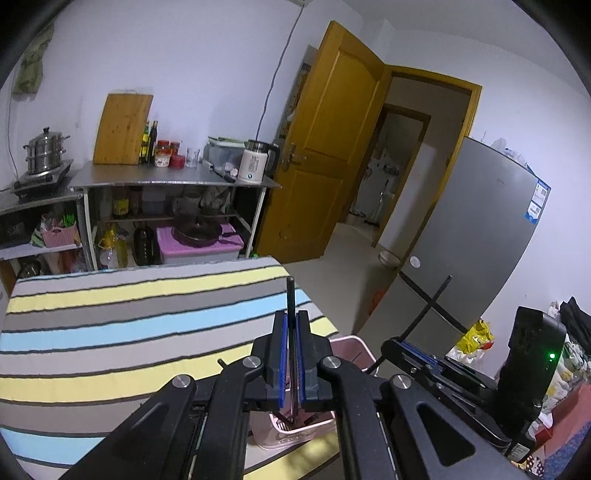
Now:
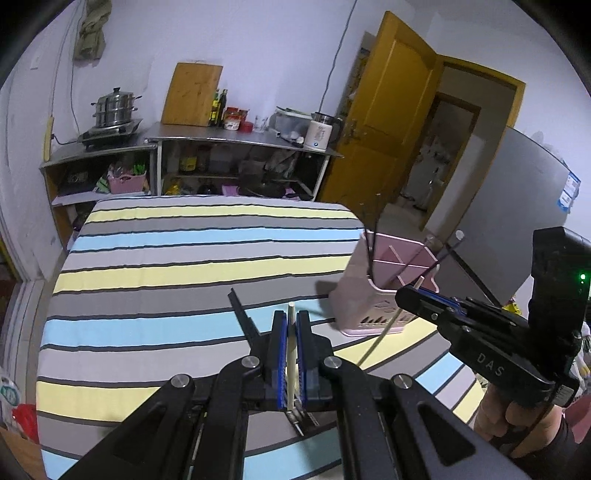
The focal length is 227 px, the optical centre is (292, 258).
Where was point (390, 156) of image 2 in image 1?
[335, 177]
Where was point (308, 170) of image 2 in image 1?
[247, 202]
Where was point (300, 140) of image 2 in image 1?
[234, 173]
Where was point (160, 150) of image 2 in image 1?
[87, 198]
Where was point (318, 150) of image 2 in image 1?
[253, 182]
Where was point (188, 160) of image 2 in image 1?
[120, 203]
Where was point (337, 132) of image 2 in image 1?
[273, 160]
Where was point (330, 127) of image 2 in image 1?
[264, 156]
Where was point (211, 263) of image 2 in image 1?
[112, 372]
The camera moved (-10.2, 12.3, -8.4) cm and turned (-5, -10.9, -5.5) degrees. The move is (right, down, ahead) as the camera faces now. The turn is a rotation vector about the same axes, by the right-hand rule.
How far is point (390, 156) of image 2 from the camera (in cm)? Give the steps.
Same point in image 1: (335, 177)
Lens distortion: too large to triangulate
Estimated depth ≈ 165.2 cm
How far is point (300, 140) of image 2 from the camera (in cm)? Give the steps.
Same point in image 1: (234, 173)
Lens distortion: too large to triangulate
Estimated depth ≈ 129.9 cm
